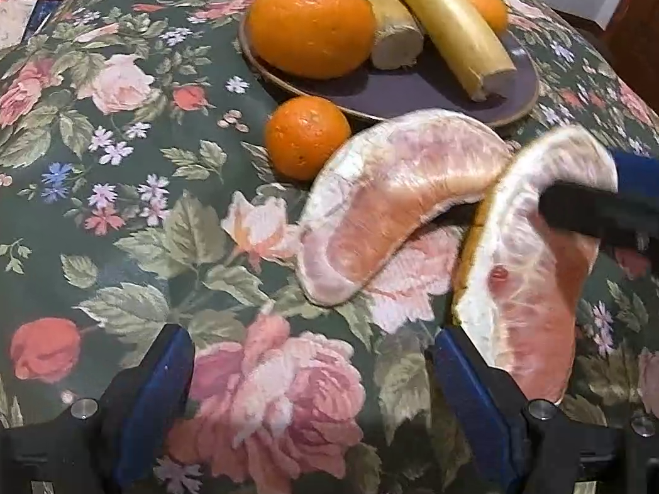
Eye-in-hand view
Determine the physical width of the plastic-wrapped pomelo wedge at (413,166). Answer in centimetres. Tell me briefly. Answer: Probably around 4.2 cm.
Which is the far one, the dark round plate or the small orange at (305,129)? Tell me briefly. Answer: The dark round plate is further.
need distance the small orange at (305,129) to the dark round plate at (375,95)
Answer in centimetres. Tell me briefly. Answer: Just about 7.1 cm.
